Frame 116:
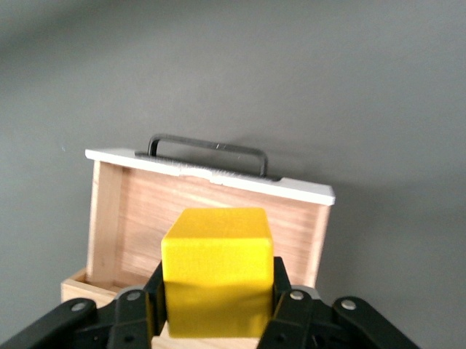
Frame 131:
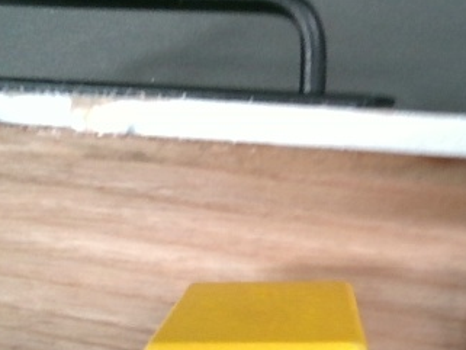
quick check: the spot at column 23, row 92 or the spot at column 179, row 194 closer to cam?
spot at column 23, row 92
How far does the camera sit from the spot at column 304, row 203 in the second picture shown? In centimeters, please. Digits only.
20.0
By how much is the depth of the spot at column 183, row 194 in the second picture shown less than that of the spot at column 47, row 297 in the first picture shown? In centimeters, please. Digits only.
45.3
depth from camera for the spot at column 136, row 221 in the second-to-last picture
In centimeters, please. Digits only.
44.3
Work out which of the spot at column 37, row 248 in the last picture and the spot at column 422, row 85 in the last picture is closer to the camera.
spot at column 37, row 248 in the last picture
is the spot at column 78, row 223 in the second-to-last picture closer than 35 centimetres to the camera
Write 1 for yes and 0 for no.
0
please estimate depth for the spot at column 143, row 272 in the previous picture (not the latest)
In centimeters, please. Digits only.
45.4
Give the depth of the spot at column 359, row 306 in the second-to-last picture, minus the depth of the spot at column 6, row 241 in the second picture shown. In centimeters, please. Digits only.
-12.3
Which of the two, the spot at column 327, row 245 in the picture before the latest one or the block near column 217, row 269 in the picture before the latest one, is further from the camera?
spot at column 327, row 245 in the picture before the latest one
